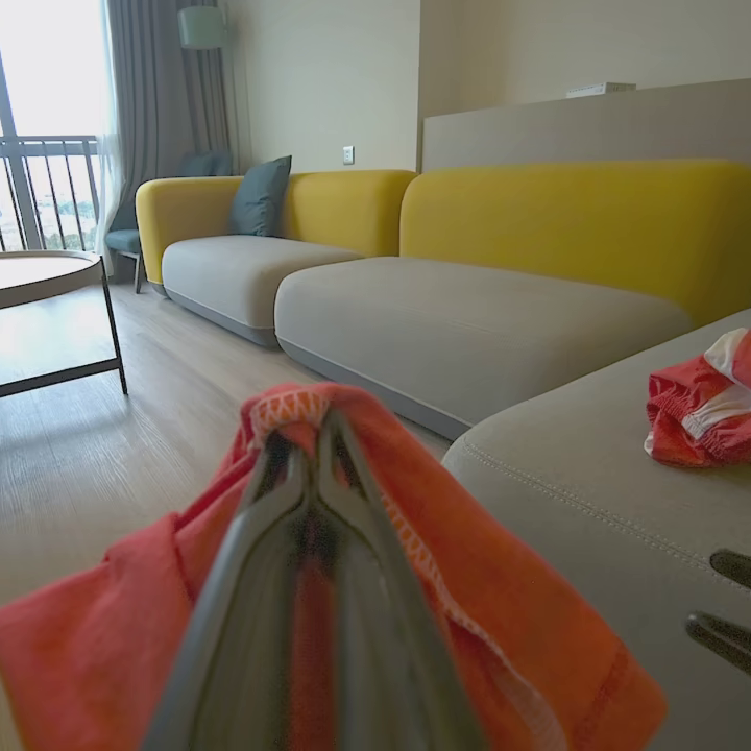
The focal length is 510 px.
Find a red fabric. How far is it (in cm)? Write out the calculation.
Location: (742, 439)
Opposite edges: (732, 332), (732, 464)
Span in the image = 464 - 332 = 132 px
Actual span ≈ 12.8 cm
Depth = focal length · actual span / span in the image = 510 · 12.8 / 132 = 49.5 cm
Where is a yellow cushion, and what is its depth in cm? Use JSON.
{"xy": [654, 227], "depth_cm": 118.8}
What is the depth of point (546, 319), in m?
1.039
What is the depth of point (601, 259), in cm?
131.2
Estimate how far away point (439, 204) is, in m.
1.763
